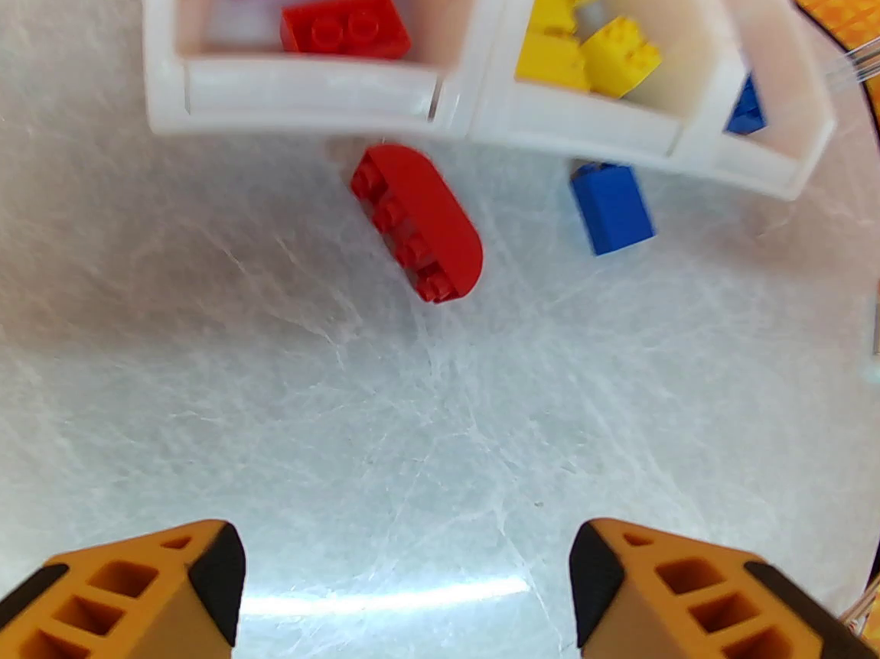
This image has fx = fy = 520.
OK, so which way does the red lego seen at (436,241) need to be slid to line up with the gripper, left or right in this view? left
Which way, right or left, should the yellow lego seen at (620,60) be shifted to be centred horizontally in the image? left
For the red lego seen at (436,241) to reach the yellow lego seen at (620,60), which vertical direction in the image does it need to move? up
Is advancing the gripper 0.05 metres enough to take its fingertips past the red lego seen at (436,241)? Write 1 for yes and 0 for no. 0
